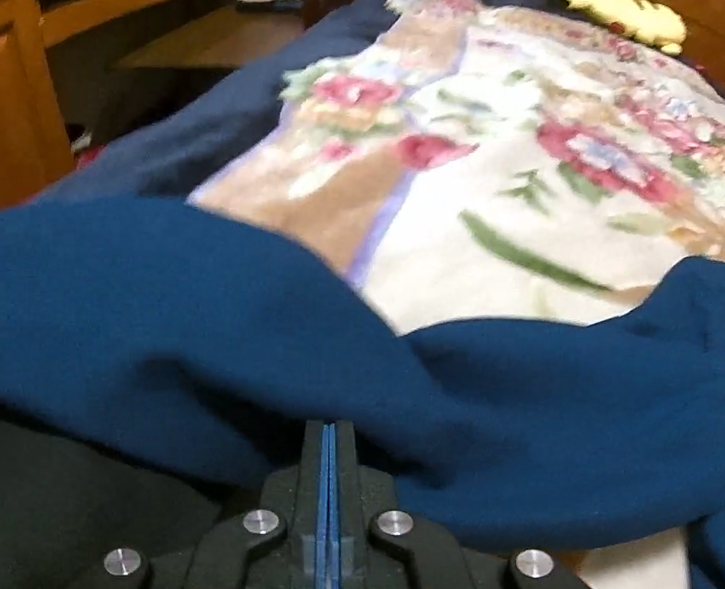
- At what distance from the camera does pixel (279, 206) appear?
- That's 315 mm.
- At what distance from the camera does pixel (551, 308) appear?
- That's 262 mm.
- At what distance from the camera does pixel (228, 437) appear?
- That's 117 mm.
